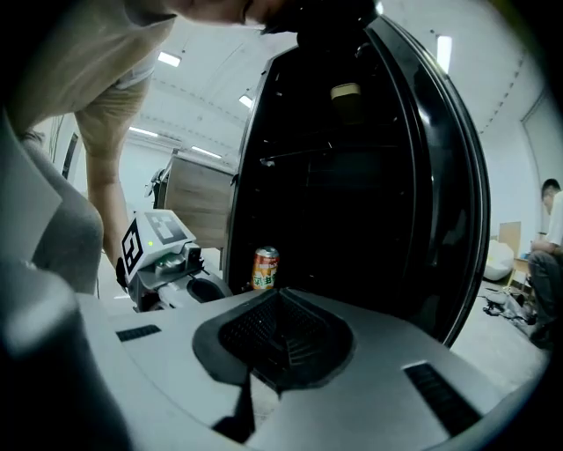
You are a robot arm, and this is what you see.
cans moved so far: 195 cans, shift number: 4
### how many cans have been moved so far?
195 cans

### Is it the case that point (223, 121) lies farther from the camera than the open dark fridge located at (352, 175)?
Yep

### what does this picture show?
it's a fisheye view from a gripper looking at a tall dark cabinet or fridge with a colourful can in front of the dark interior.

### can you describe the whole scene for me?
a gripper with pale grey fingers and a black ribbed pad fills the bottom of the view, facing a tall black fridge-like unit with a can near its lower left. someone in a light top leans in on the left, near a device with black and white square markers. the room is bright and white with ceiling lights, and another person is at the far right.

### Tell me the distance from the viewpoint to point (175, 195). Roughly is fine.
68 centimetres

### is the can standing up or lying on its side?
the can is standing upright.

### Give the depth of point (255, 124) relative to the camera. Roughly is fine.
32 centimetres

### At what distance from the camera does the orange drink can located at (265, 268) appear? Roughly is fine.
32 centimetres

